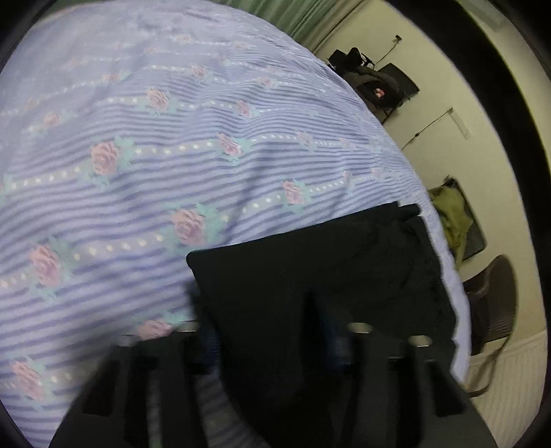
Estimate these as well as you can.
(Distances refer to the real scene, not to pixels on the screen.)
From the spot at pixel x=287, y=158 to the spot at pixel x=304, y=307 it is 13 centimetres.
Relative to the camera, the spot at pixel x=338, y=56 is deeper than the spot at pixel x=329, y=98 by 111 centimetres.
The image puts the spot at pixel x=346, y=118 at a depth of 33 centimetres.
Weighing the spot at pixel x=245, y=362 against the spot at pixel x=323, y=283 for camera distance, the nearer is the spot at pixel x=245, y=362.
